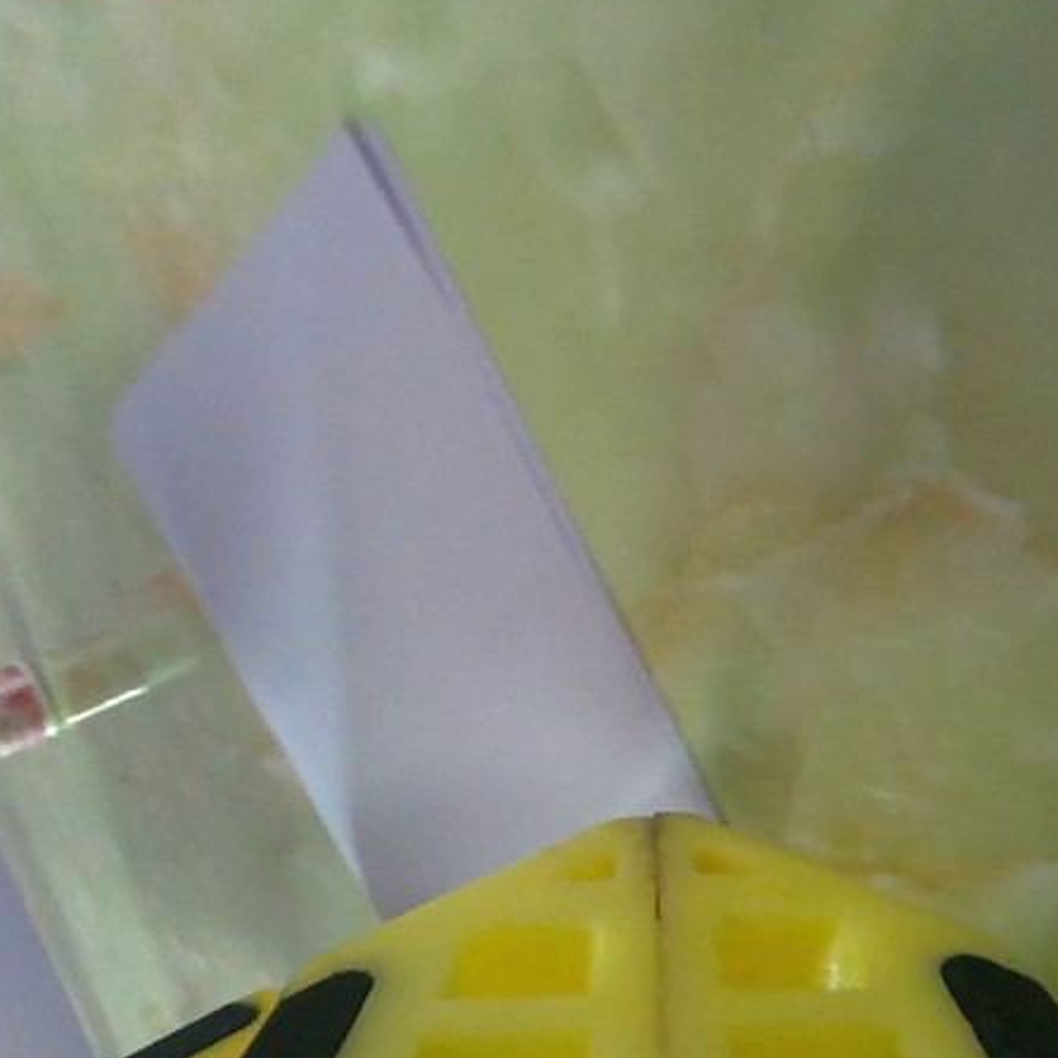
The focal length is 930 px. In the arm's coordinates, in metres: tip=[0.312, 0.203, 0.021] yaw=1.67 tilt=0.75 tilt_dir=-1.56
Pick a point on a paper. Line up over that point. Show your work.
Paper: at (328, 449)
Where the gripper would land: (719, 809)
Offset right in the image ≈ -0.070 m
Offset up in the image ≈ 0.027 m
Image right, in the arm's axes = (cos(yaw), sin(yaw)) = (cos(1.67), sin(1.67)) = (-0.099, 0.995)
Image up, in the arm's axes = (-sin(yaw), cos(yaw)) = (-0.995, -0.099)
Move = offset right · image right + offset up · image up = -0.070 · (-0.099, 0.995) + 0.027 · (-0.995, -0.099) = (-0.020, -0.072) m
Goal = tip + move = (0.312, 0.203) + (-0.020, -0.072) = (0.292, 0.131) m
Length of the move = √((-0.020)² + (-0.072)²) = 0.075 m
Lined up already (within 0.02 m)? 0.075 ≥ 0.02, so no
